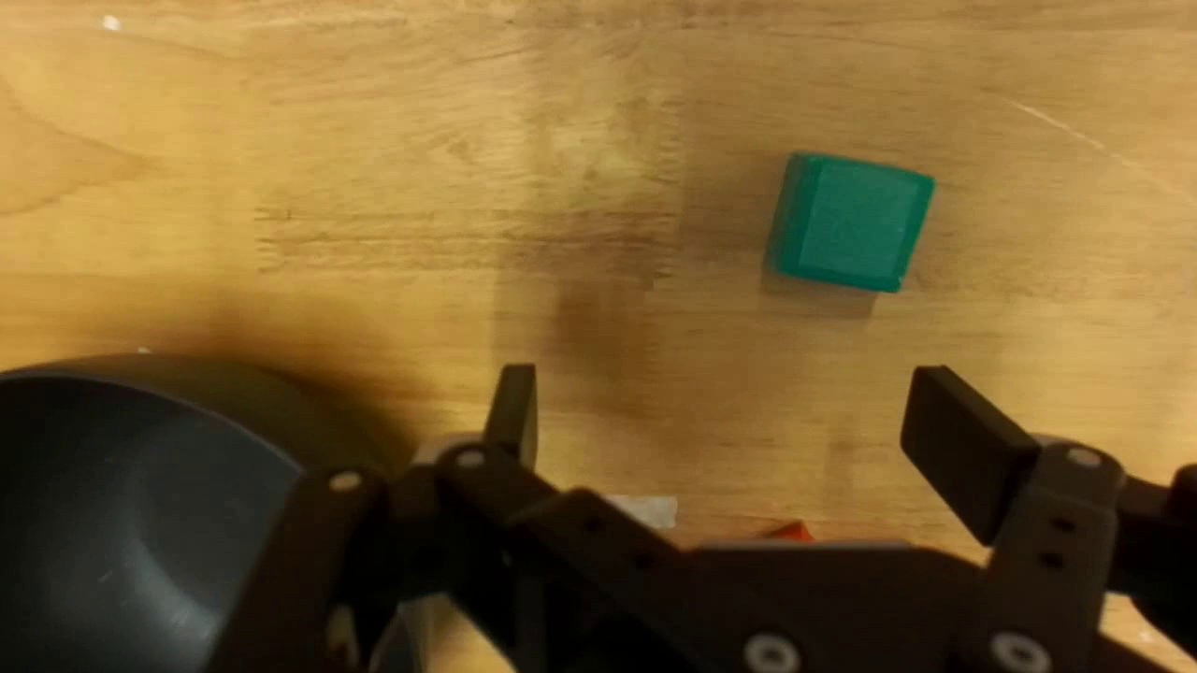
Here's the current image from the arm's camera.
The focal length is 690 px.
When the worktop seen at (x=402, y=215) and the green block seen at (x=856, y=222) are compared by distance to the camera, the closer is the green block.
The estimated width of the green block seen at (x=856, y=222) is 4.0 centimeters.
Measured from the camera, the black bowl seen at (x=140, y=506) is 26.2 centimeters away.
